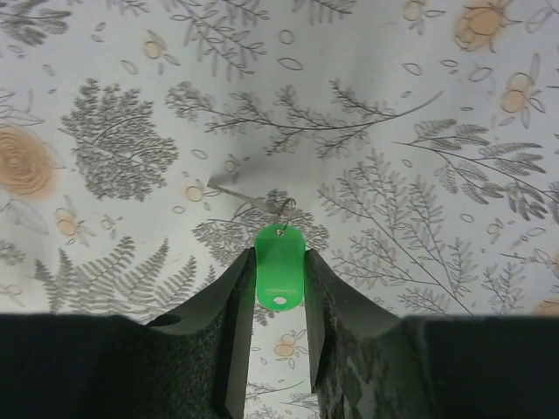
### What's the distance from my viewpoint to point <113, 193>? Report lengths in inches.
The camera is 7.4 in from point <113, 193>.

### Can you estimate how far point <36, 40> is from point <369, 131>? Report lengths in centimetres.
16.3 cm

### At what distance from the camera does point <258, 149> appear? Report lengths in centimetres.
I'd say 17.4 cm.

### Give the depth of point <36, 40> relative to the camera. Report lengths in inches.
Roughly 6.2 in.

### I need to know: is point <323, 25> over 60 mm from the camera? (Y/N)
Y.

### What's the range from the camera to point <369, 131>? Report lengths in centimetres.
Maybe 16.8 cm.

